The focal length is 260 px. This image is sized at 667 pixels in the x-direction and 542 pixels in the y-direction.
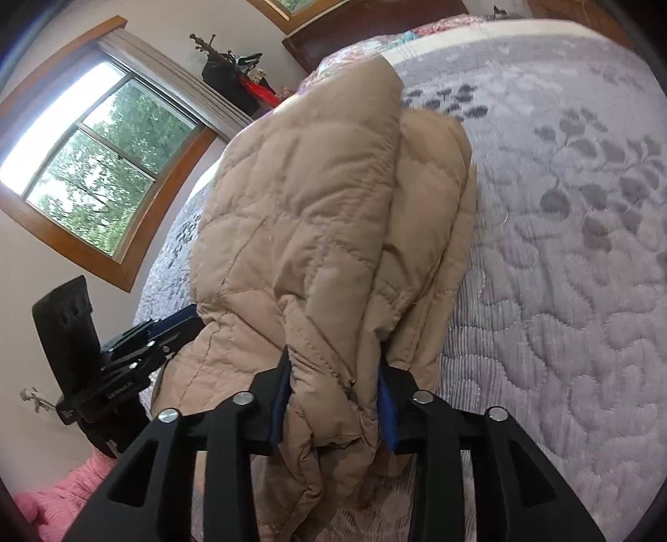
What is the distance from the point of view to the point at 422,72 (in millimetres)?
255

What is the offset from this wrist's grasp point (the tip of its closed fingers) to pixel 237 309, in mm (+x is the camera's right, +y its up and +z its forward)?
(-56, 23, 10)

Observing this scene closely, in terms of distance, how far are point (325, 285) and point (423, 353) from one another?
60 mm

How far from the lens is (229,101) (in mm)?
1658

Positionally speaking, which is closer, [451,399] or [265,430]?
[265,430]

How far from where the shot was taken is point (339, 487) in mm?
90

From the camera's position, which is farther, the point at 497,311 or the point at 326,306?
the point at 497,311

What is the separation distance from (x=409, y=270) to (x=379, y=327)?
27 mm

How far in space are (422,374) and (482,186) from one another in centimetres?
13.1

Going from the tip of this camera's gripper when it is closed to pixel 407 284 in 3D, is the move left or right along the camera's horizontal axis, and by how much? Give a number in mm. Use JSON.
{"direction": "right", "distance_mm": 30}

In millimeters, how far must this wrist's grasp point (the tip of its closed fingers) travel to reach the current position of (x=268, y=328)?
38

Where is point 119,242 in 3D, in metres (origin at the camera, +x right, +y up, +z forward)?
(-1.404, 0.285, 1.224)

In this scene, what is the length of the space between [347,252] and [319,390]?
0.170 feet

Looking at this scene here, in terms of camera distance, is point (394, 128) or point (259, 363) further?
point (259, 363)

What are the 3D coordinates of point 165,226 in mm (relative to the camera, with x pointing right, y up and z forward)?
(-1126, 397, 1411)

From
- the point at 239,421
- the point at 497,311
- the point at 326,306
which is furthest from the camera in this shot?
the point at 497,311

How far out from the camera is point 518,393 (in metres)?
0.09

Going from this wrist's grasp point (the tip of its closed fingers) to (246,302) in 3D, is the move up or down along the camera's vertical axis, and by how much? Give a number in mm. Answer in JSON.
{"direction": "up", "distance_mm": 27}

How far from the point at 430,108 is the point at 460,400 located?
0.27 meters

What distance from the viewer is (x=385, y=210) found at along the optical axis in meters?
0.10

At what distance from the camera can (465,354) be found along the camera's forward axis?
118mm

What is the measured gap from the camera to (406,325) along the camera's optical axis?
0.11 metres

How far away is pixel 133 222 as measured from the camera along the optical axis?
50.43 inches

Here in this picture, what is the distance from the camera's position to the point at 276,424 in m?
0.07

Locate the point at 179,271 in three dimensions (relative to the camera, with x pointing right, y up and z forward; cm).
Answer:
(-33.4, 3.1, 48.1)

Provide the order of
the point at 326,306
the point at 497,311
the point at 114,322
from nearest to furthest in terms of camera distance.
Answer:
the point at 326,306, the point at 497,311, the point at 114,322

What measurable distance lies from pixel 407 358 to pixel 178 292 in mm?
458
